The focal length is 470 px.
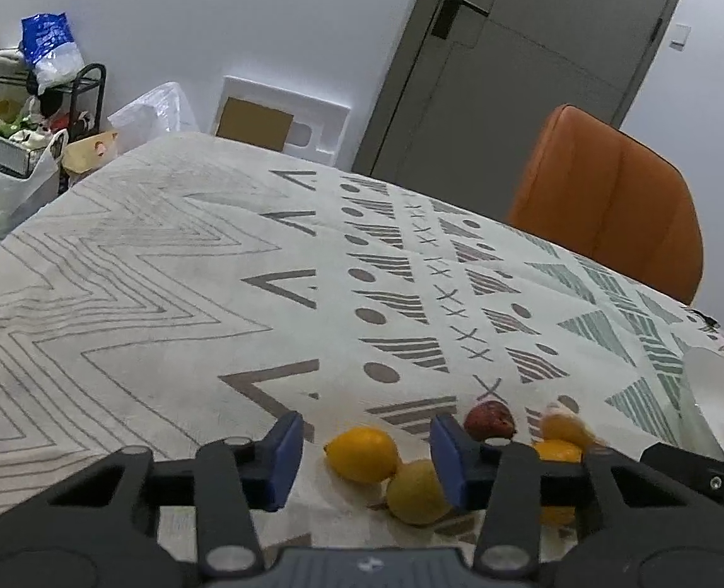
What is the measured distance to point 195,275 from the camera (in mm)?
249

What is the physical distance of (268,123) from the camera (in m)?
1.516

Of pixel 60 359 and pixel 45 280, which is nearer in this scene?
pixel 60 359

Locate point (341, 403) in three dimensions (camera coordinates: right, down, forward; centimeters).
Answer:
(-0.9, 4.8, 20.3)

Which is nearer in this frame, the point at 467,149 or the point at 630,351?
the point at 630,351

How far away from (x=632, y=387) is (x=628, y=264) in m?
0.585

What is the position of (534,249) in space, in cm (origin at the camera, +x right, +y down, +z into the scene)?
(17.6, -4.6, 45.6)

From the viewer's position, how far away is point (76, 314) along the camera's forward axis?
192mm

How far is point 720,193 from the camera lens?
101.7 centimetres

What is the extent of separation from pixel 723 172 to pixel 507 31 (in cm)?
84.6

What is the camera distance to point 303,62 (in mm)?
1449

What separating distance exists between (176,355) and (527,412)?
184mm

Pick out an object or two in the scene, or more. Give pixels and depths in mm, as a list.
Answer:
- rack (27, 121): 1221 mm
- dark red fruit (490, 419): 209 mm
- grey door (525, 33): 1377 mm
- patterned tablecloth (134, 292): 218 mm
- yellow lemon (364, 454): 173 mm
- plate (714, 387): 320 mm

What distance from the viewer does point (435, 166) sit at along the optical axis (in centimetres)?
166.1

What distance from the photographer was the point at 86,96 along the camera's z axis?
1410mm

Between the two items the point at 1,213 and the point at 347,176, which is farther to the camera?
the point at 1,213

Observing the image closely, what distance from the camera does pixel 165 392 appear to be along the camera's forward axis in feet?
0.582

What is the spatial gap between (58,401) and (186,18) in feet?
5.302
